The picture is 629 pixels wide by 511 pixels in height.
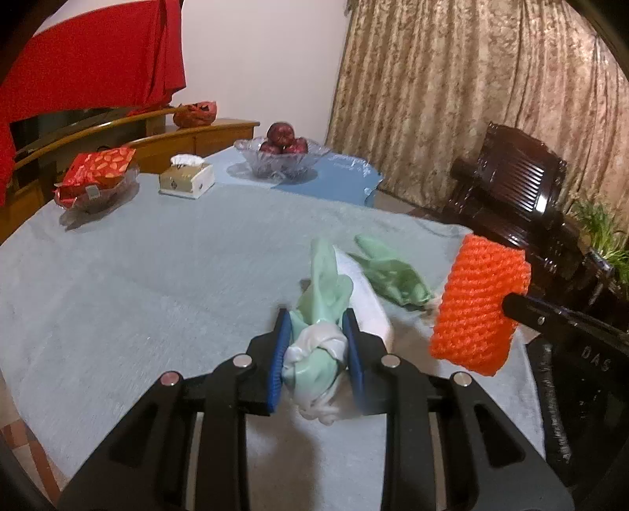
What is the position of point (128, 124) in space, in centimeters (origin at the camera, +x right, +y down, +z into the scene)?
(-89.8, -63.5, 75.4)

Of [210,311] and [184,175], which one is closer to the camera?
[210,311]

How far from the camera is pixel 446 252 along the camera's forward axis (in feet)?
1.322

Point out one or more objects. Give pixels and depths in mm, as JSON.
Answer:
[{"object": "pale green rubber glove", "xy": [320, 315], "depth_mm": 110}, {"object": "grey-covered tabletop", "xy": [157, 275], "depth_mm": 280}]

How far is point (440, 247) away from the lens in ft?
1.360

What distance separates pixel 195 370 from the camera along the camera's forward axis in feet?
0.625

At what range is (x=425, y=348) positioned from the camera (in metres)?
0.243

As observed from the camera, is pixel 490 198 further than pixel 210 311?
Yes

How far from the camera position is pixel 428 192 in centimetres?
197.8

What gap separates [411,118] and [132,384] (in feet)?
7.732

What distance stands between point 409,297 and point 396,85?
2.242m

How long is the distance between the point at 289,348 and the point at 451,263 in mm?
382

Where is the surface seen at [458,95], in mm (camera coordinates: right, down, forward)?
(1179, -1354, 1419)

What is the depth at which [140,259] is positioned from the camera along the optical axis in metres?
0.298

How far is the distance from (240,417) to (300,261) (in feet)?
0.961

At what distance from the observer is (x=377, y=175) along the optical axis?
979 mm

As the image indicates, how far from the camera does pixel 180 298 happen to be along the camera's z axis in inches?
10.11

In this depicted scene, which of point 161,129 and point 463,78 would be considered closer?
point 161,129
